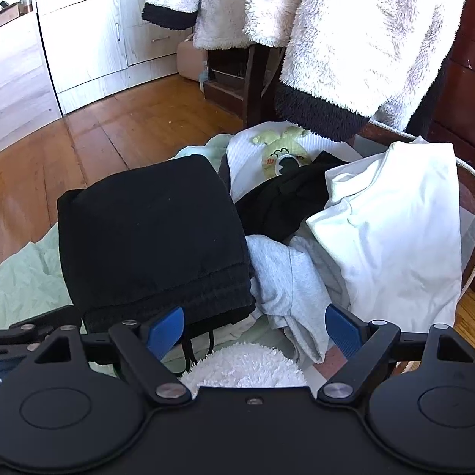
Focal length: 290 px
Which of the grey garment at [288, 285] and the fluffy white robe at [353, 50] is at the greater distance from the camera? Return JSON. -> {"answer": "grey garment"}
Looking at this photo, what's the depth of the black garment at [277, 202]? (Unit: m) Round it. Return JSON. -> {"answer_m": 0.43}
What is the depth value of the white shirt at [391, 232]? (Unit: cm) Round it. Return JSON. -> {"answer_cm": 35}
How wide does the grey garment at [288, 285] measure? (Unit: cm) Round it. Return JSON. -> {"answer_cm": 10}
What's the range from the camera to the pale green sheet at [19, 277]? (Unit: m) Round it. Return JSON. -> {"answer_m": 0.48}
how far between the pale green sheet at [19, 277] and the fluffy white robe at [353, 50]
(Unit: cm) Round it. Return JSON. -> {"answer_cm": 75}
